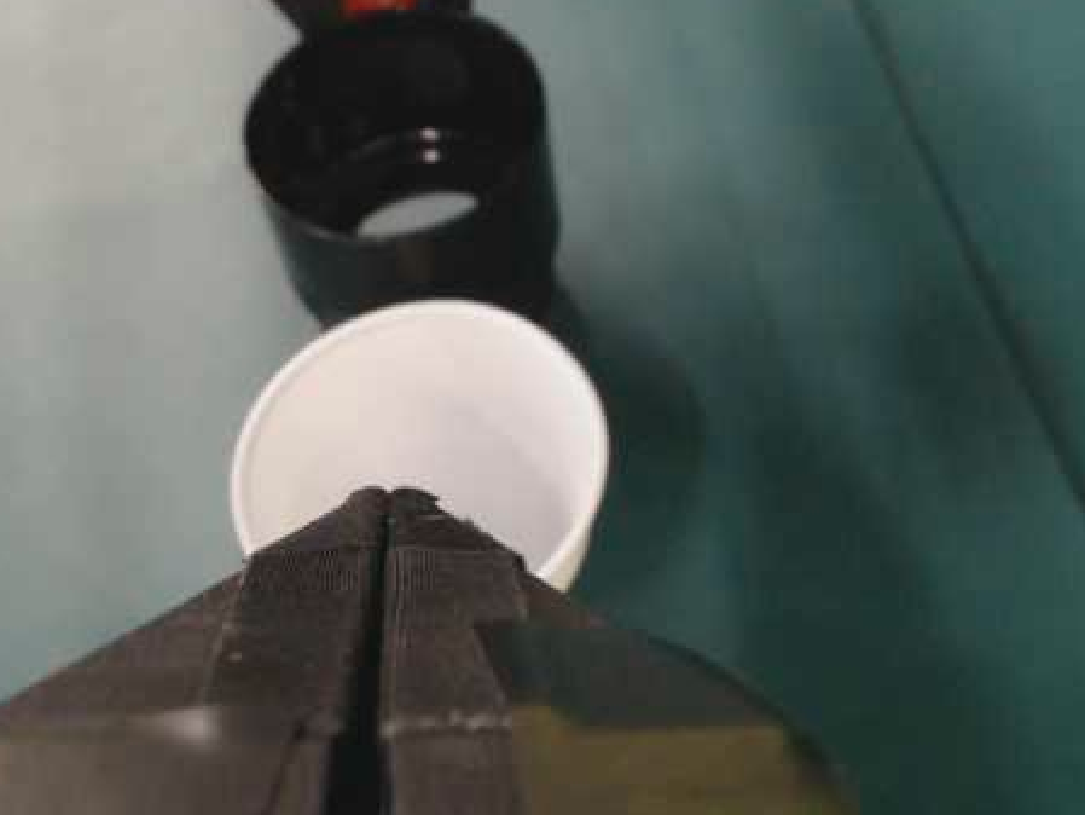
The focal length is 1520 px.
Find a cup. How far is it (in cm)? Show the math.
Location: (448, 400)
Edges: (249, 414), (607, 456)
Apparent size = sqrt((607 - 249)**2 + (456 - 414)**2) = 360 px
Actual size ~ 7.8 cm
Distance = focal length * actual size / apparent size = 1520 * 7.8 / 360 = 32.9 cm
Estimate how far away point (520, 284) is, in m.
0.370
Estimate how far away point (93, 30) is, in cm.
50.4
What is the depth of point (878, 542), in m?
0.363
